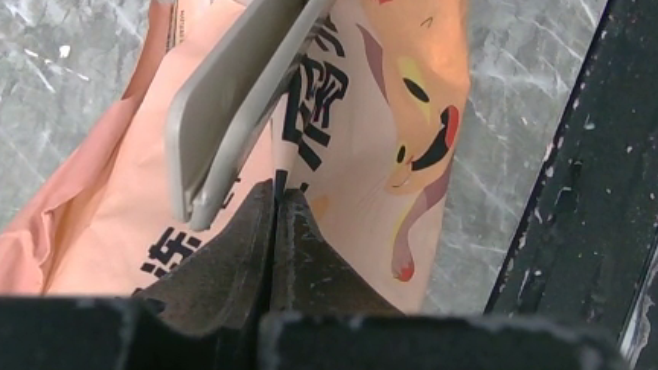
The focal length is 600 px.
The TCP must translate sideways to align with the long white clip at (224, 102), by 0.008 m left.
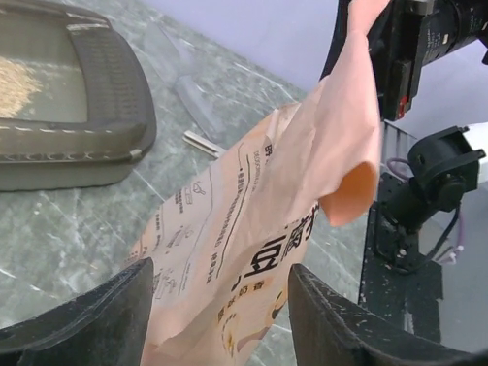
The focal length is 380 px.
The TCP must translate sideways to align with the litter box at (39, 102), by 0.241 m left.
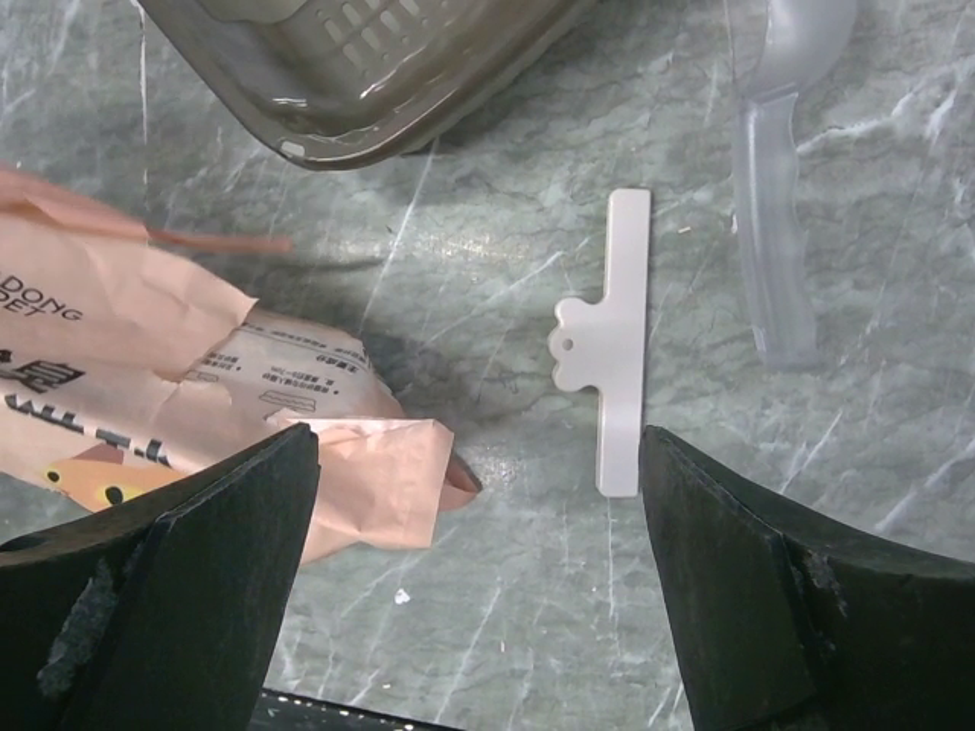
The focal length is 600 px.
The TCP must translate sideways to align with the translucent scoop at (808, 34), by 0.142 m right.
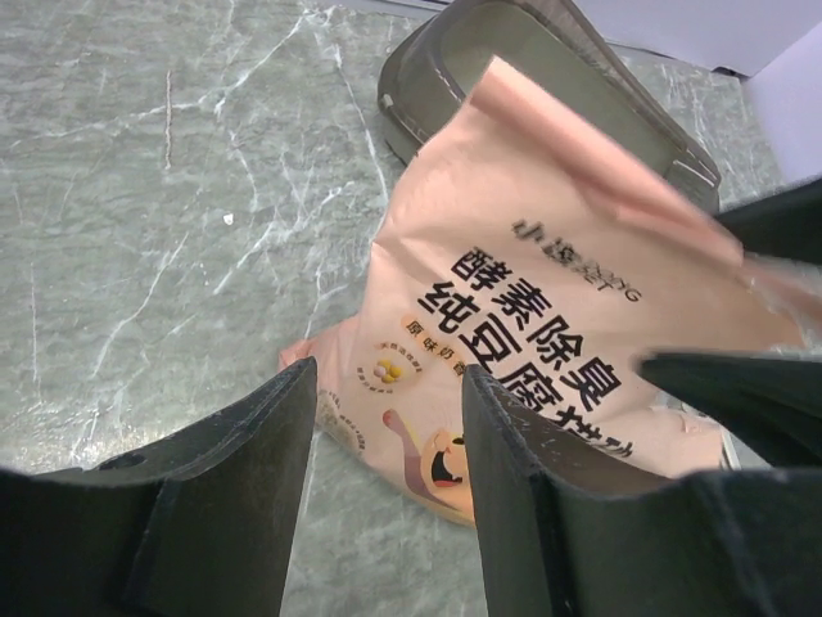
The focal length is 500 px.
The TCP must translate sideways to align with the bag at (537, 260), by 0.063 m right.
